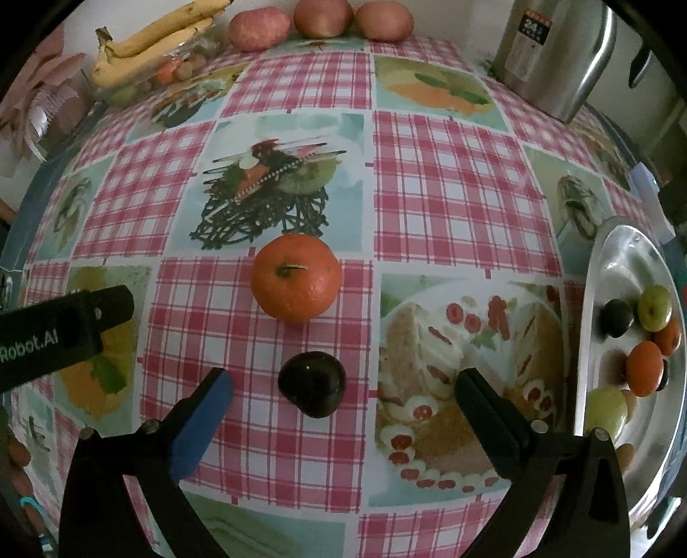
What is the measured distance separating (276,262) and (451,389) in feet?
0.317

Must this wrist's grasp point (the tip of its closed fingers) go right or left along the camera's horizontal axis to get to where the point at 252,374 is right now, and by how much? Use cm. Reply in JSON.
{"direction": "left", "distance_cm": 4.3}

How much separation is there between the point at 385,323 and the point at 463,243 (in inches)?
2.48

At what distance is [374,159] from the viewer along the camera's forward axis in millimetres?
147

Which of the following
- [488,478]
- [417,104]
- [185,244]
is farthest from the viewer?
[417,104]

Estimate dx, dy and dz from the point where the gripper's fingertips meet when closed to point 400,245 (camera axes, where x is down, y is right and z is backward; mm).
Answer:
(-62, 29, -2)

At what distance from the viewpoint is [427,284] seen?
125mm

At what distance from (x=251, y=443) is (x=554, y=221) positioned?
231mm

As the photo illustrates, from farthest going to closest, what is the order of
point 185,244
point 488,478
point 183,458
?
point 185,244 → point 488,478 → point 183,458

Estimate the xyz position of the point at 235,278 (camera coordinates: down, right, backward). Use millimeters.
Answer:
(-8, -55, -128)

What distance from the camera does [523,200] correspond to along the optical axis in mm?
140

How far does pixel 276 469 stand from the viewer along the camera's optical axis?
10.1 cm

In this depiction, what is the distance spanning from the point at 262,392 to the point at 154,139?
0.241 meters

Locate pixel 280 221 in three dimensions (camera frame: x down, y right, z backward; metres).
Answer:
(-0.040, -0.033, -0.136)

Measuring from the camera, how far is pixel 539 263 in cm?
12.8

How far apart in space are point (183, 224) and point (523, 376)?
0.216 meters

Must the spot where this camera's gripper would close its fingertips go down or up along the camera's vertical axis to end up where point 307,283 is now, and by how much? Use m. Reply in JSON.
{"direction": "up", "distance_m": 0.041}

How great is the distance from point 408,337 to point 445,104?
0.193 m

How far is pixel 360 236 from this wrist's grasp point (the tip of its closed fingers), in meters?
0.067

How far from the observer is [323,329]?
12.0 centimetres

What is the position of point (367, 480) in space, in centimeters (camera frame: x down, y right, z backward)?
(8.6, 1.2, -10.0)

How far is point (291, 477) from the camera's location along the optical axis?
0.328 ft

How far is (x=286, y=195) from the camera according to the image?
14.1 centimetres

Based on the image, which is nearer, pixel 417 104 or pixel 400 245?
pixel 400 245

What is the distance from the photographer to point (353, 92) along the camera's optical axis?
16.8 cm

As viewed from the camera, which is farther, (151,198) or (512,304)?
(151,198)
